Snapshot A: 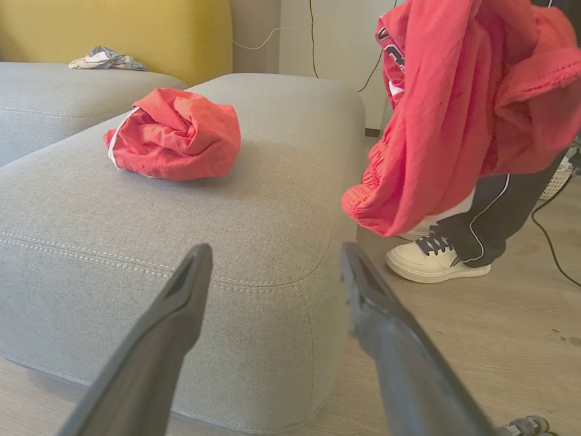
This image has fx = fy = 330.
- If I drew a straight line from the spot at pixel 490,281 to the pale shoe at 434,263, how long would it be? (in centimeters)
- ~17.6 cm
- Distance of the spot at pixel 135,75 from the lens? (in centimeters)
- ~102.4 cm
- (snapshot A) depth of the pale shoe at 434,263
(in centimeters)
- ~82.7 cm
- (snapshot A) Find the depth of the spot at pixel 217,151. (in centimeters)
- ~38.0 cm
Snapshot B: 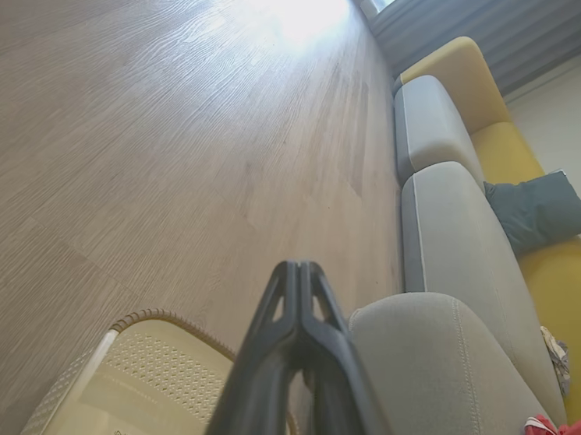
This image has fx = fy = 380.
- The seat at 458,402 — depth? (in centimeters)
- ~55.0 cm
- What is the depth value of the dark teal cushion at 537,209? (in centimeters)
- ~175.5 cm
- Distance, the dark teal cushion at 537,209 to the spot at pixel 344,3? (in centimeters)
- ~197.9 cm
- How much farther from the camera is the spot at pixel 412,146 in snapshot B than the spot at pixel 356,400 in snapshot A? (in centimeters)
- 138.2 cm
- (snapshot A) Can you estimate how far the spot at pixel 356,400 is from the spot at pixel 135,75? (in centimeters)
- ~108.6 cm
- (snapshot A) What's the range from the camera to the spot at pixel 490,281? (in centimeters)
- ~86.0 cm
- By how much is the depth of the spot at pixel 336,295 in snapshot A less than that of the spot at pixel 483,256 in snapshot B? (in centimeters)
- 86.0 cm
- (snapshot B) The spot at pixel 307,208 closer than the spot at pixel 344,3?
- yes
